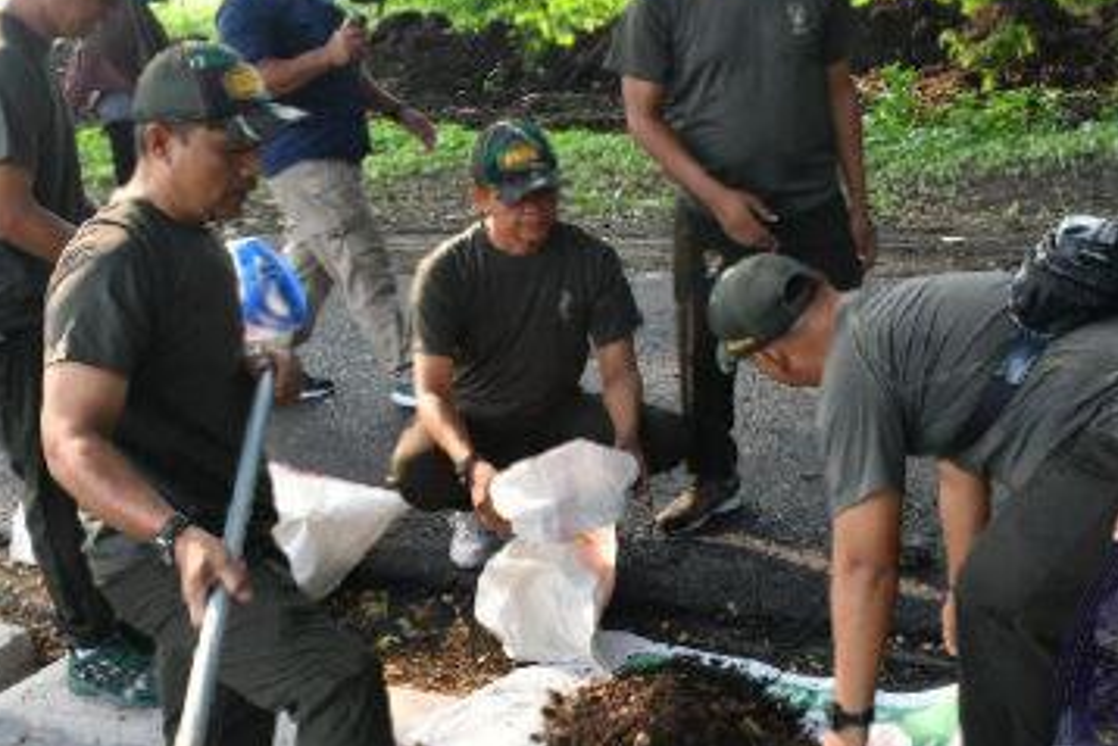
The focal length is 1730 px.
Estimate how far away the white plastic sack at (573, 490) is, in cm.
438.7
